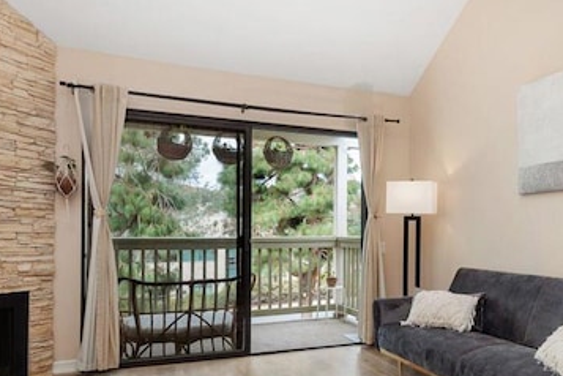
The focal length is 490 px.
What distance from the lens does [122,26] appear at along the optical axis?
12.9 feet

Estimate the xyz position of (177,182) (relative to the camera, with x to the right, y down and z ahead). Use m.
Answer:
(-0.84, -0.03, 4.28)

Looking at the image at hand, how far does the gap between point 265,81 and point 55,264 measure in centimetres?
224

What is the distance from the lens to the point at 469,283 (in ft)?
11.4

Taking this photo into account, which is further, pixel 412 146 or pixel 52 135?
pixel 412 146

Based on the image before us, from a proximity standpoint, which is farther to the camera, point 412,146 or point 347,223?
point 347,223

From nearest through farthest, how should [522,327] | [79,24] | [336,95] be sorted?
1. [522,327]
2. [79,24]
3. [336,95]

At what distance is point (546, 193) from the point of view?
119 inches

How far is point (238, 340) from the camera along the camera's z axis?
4.29 m

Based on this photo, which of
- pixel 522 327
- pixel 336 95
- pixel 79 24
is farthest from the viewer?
pixel 336 95

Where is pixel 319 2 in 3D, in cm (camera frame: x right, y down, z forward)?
(32, -141, 387)

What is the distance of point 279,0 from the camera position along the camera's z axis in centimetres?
384

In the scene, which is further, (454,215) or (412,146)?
(412,146)

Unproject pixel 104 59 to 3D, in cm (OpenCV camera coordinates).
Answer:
(-132, -97, 413)

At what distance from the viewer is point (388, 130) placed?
191 inches

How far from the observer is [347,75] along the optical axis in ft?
14.9

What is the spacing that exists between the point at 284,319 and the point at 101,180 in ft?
8.50

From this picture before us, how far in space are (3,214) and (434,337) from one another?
2991mm

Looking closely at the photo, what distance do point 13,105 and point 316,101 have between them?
2319mm

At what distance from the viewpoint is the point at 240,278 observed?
434 cm

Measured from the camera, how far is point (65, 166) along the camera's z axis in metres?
3.93

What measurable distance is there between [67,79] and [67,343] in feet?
6.52

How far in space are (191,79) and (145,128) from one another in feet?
1.81
